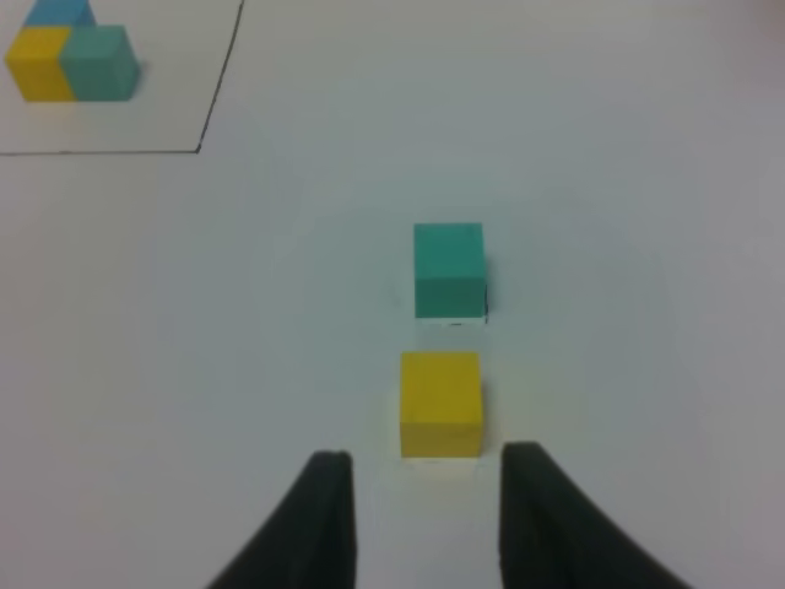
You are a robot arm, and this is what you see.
To reach the yellow cube at column 440, row 403, the hand has to go right.
To reach the teal cube at column 450, row 269, the hand has to go right.
